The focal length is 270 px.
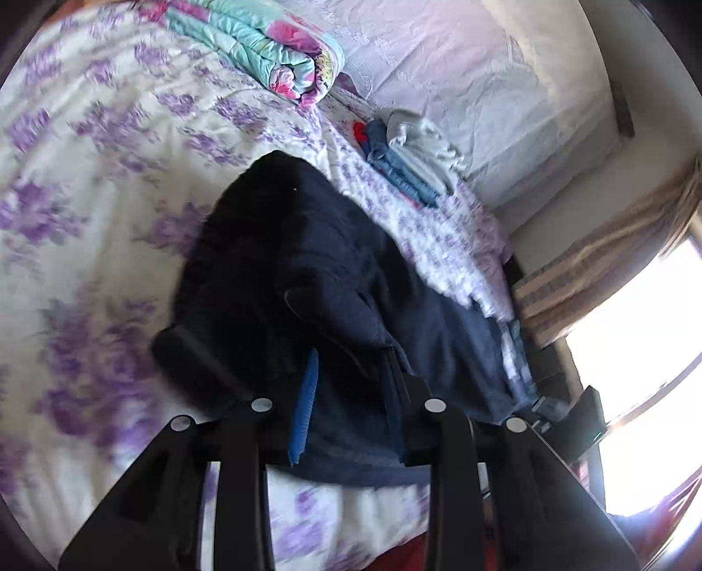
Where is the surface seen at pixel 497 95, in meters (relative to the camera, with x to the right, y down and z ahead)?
(0.504, -0.646, 0.626)

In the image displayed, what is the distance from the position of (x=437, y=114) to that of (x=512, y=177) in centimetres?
42.1

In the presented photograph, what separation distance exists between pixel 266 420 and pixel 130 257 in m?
0.103

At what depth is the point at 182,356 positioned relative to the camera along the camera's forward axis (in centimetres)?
9.4

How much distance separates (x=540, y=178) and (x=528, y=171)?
9.1cm

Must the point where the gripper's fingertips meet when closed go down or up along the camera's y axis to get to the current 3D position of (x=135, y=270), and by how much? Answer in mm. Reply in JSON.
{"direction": "up", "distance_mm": 44}

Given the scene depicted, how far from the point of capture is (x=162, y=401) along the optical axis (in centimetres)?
8.5

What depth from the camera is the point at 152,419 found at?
0.078m

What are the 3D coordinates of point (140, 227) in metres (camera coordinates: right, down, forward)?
(-0.110, -0.032, 0.110)

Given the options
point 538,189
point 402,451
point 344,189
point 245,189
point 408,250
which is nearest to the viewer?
point 402,451

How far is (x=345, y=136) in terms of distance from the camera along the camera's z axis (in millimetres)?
517

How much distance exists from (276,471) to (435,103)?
0.947 m

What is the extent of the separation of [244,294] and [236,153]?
15.7 centimetres

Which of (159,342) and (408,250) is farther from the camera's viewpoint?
(408,250)

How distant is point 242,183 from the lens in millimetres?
161

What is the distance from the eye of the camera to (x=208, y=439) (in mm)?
63

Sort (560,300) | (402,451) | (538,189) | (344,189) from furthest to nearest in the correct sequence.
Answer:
(538,189) > (560,300) > (344,189) > (402,451)

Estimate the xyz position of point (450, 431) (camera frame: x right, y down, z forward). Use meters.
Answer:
(0.028, 0.039, 0.062)

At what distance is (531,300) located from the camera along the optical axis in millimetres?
877

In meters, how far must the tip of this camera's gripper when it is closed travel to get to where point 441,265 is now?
0.456

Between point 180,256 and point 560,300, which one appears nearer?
point 180,256

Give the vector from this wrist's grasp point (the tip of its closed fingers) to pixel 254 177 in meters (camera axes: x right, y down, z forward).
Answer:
(-0.062, -0.109, 0.031)

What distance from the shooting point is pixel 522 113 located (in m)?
0.655

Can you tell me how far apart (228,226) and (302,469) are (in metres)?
0.141

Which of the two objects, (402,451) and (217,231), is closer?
(402,451)

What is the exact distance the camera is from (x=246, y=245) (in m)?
0.139

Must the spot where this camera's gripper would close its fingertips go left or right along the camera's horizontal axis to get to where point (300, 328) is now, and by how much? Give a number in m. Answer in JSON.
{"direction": "left", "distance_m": 0.021}
